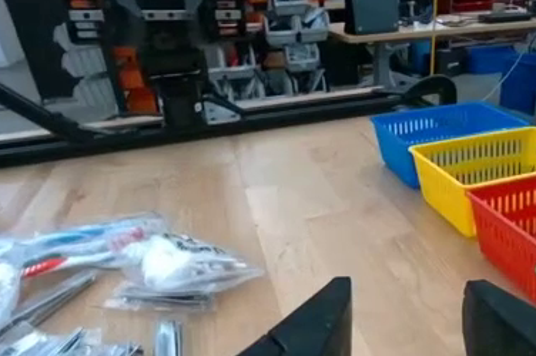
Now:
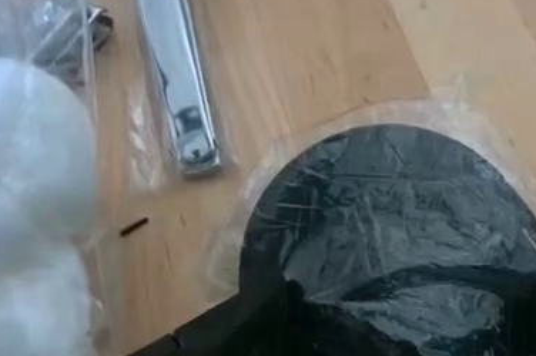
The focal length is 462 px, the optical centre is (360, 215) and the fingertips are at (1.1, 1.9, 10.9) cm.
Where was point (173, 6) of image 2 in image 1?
[171, 341]
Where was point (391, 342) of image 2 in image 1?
out of view
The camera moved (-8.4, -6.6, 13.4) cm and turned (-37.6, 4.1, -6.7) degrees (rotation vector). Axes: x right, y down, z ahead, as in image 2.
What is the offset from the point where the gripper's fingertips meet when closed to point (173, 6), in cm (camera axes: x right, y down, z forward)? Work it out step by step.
Same point in image 1: (171, 341)
Lens distortion: small
With the camera's turn undone = (171, 341) rotated by (37.6, -4.1, 6.7) degrees = (122, -4)
Shift in x = 122 - 173 = -51 px
Pixels from centre = 122 - 360 = -238 px
Depth = (focal length * move right - pixels from centre * move ahead) / shift = (462 * (-8.4) - (-238) * 13.4) / (-51) = (-3880.8 - (-3189.2)) / (-51) = -691.6 / (-51) = 13.6 cm
Right of the camera = (x - centre x) * depth / focal length = (173 - 360) * 13.6 / 462 = -5.5 cm
Down from the camera = (y - centre y) * depth / focal length = (6 - 215) * 13.6 / 462 = -6.2 cm
From the fingertips = (right, down, depth) - fingertips = (-5.5, -6.2, 13.6) - (1.1, 1.9, 10.9) = (-6.6, -8.1, 2.7) cm
Between the fingers? no
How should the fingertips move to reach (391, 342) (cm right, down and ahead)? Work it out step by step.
Same point in image 1: out of view, so can't triangulate
Estimated depth: about 10.3 cm
Right of the camera = (x - centre x) * depth / focal length = (391 - 360) * 10.3 / 462 = 0.7 cm
Down from the camera = (y - centre y) * depth / focal length = (342 - 215) * 10.3 / 462 = 2.8 cm
From the fingertips = (right, down, depth) - fingertips = (0.7, 2.8, 10.3) - (1.1, 1.9, 10.9) = (-0.4, 0.9, -0.6) cm
Between the fingers? yes
